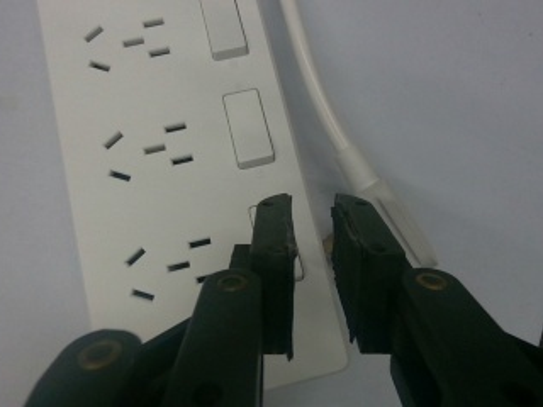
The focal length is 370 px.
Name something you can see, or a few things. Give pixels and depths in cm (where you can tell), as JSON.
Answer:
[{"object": "white cord", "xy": [345, 144]}, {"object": "power strip", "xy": [175, 170], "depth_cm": 13.6}]

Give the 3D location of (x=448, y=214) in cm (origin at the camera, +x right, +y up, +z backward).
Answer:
(7.9, -0.5, -16.1)

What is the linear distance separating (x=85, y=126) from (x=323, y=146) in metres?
0.096

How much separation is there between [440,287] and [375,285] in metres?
0.012

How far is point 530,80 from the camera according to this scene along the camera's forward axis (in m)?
0.171

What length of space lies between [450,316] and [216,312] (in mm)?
40

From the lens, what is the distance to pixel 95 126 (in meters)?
0.139

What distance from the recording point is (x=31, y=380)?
14.9 centimetres

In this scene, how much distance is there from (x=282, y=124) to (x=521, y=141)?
0.115 metres

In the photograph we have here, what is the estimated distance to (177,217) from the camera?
13.4 centimetres

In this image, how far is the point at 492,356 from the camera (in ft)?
0.175

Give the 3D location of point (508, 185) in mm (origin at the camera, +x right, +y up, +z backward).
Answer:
(107, 8, -164)

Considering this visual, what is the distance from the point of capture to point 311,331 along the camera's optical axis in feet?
0.422

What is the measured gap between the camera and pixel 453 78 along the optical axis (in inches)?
6.70

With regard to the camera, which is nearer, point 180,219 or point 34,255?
point 180,219

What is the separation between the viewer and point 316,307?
0.130 m

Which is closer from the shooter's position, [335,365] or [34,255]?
[335,365]
